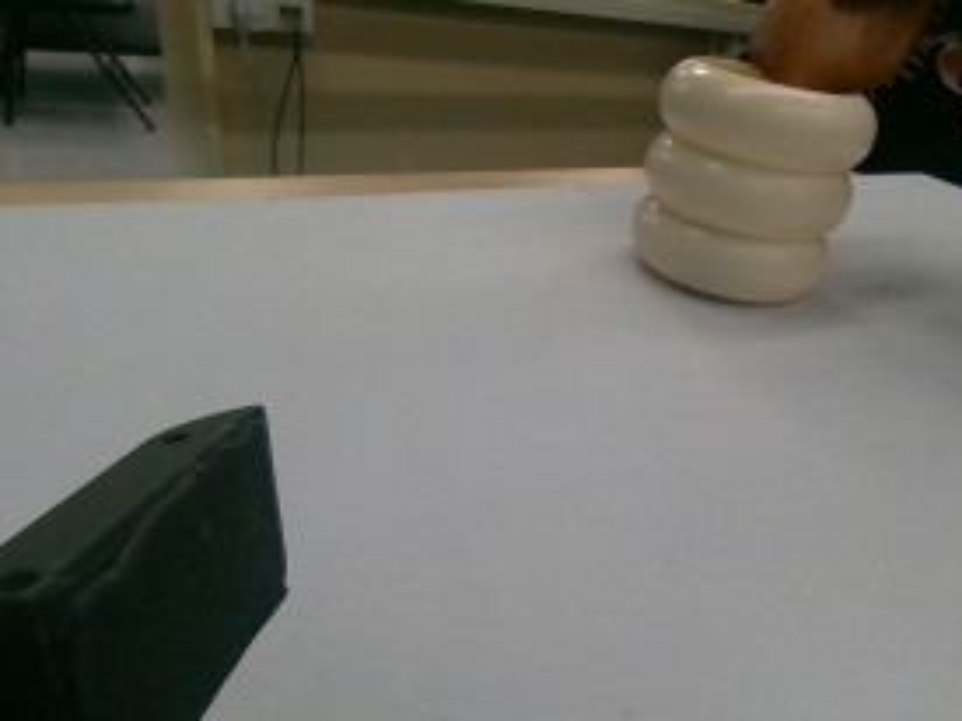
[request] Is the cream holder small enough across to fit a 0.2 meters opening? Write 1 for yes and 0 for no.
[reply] 1
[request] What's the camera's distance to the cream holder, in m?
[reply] Roughly 0.332 meters.
